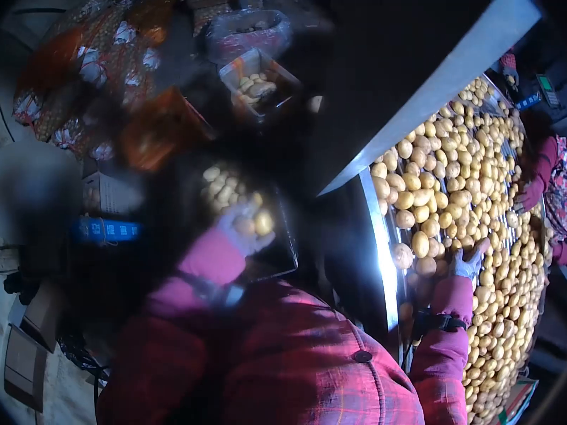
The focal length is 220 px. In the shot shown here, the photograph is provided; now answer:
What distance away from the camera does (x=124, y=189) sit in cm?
112.3

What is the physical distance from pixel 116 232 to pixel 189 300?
451mm

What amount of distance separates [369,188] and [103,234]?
0.69 metres

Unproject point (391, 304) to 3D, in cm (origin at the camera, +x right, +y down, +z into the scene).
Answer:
(21.5, 18.1, 36.6)

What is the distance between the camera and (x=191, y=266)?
12.76 inches

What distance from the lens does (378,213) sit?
388 mm

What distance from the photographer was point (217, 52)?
1.10 meters

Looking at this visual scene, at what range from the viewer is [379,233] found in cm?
38.2

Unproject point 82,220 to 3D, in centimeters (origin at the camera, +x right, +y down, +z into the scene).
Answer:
(-52.5, 2.1, 39.0)

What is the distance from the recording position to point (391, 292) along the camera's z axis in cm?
36.7

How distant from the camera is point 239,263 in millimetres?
383

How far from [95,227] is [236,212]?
1.399ft

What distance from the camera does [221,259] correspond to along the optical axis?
1.175 feet

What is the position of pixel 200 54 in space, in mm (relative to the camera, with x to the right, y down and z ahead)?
(-622, -1216, 1257)

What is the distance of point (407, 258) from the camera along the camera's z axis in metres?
0.39
